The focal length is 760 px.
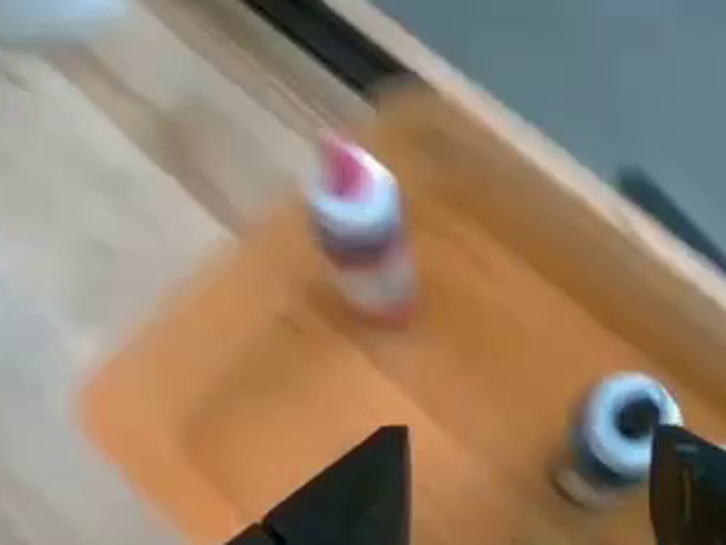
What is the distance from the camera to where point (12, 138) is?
0.401 m

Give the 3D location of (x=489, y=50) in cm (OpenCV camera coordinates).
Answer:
(23.4, -40.1, 137.1)

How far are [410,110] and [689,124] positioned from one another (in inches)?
43.92

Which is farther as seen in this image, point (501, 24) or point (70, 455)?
point (501, 24)

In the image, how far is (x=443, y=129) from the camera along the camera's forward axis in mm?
317

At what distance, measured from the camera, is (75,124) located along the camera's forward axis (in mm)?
401

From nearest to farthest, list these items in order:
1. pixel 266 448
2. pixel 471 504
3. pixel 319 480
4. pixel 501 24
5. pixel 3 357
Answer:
1. pixel 319 480
2. pixel 471 504
3. pixel 266 448
4. pixel 3 357
5. pixel 501 24

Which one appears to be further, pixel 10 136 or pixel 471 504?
pixel 10 136

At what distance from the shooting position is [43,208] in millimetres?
383

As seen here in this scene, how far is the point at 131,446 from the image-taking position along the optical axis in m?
0.329

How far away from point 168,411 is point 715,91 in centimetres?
124.7

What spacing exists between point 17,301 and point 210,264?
8.8 centimetres

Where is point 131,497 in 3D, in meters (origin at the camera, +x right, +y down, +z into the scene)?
(-0.095, 0.094, 0.322)

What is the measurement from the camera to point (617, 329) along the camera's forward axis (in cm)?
32.3

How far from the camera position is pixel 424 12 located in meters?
1.419

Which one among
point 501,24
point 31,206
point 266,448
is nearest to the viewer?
point 266,448

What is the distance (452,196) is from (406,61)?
0.074m

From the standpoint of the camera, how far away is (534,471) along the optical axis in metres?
0.304

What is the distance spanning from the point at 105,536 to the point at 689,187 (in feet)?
3.752

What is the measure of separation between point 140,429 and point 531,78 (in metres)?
1.160

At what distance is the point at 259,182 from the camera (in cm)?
37.5

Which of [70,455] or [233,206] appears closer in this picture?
[70,455]

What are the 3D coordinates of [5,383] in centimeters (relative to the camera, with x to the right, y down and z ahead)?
(-15.4, 4.9, 34.9)
